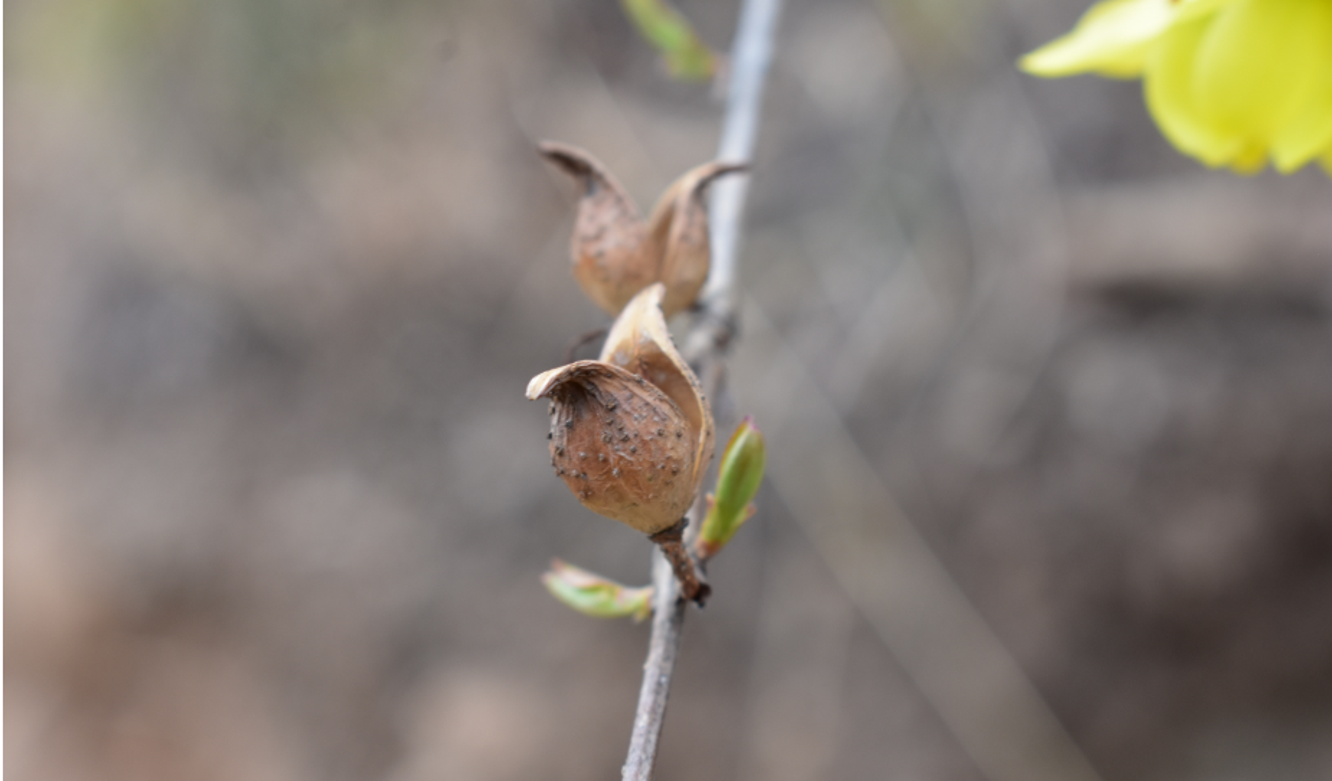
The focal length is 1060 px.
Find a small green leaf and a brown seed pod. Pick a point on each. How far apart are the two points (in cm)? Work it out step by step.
Small green leaf: pixel (734, 489), depth: about 6.1 cm
Brown seed pod: pixel (632, 422), depth: about 5.2 cm
Gap across the image: about 0.7 cm
Depth gap = 6.1 - 5.2 = 0.9 cm
Total distance = sqrt(gap across the image^2 + depth gap^2) = sqrt(0.7^2 + 0.9^2) = 1.1 cm
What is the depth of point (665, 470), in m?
0.052
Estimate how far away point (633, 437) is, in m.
0.052
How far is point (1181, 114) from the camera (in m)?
0.080
